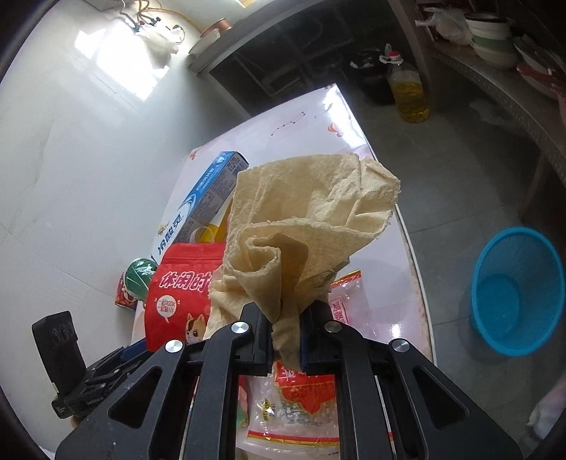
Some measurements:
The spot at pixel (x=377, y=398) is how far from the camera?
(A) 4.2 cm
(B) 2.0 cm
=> (A)
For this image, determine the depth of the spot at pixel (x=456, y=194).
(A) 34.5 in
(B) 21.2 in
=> (B)
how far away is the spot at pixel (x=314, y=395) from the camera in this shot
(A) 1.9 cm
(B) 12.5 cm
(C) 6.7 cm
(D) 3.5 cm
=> (B)
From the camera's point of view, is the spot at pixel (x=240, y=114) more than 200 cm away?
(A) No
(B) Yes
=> (A)
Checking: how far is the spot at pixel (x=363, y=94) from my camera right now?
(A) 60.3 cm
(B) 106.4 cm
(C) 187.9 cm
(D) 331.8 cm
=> (B)
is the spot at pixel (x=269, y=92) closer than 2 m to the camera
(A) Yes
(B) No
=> (A)
